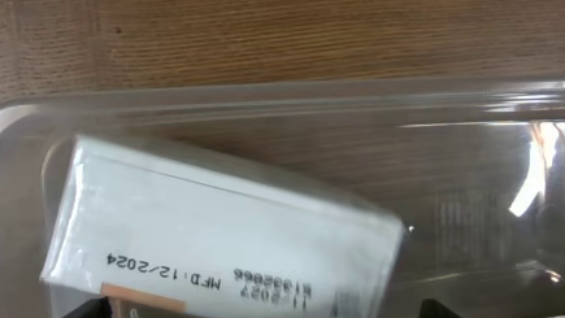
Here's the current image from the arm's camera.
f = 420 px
Estimate how far from the lens the surface at (39, 139) is. [centimeters]
19.4
What's the length of the vector from the surface at (483, 20) to the surface at (408, 65) in centimeters?
4.8
Give me the range from the camera to the surface at (79, 43). [centimeters]
19.6
I'd like the distance from the camera to the surface at (408, 65). [centimeters]
22.0
